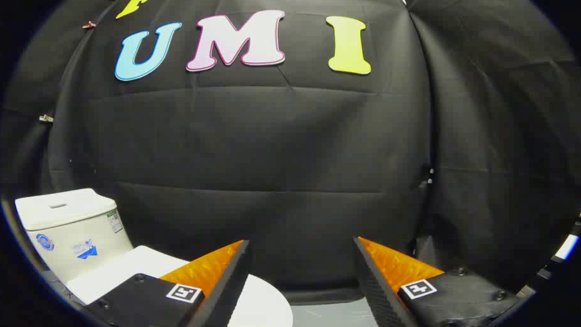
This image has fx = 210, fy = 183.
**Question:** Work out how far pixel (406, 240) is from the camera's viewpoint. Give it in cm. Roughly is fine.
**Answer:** 72 cm

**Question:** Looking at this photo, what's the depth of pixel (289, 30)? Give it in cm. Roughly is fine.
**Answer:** 62 cm

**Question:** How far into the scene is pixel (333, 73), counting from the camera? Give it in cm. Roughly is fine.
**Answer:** 65 cm

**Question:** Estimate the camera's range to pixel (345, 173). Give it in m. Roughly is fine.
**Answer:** 0.67 m

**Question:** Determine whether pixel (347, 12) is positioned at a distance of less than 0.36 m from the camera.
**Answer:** No

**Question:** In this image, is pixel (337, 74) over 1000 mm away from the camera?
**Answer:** No

